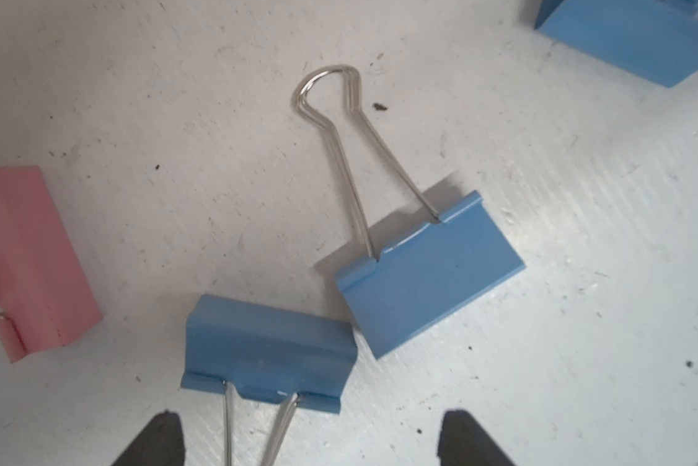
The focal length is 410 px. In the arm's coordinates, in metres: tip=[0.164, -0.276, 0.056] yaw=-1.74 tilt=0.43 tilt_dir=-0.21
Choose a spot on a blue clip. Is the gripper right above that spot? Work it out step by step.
Blue clip: pixel (269, 353)
Spot straight below the gripper: (291, 363)
Offset right in the picture ≈ -0.007 m
Offset up in the picture ≈ 0.003 m
Picture right, in the arm's axes = (cos(yaw), sin(yaw)) = (cos(-1.74), sin(-1.74)) = (-0.168, -0.986)
Picture up, in the arm's axes = (-sin(yaw), cos(yaw)) = (0.986, -0.168)
Move = offset right * picture right + offset up * picture up = -0.007 * (-0.168, -0.986) + 0.003 * (0.986, -0.168) = (0.004, 0.006) m
Goal = tip + move = (0.164, -0.276) + (0.004, 0.006) = (0.168, -0.270) m
Length of the move = sqrt(0.004^2 + 0.006^2) = 0.007 m
Lined up (within 0.02 m)? 0.007 < 0.02, so yes
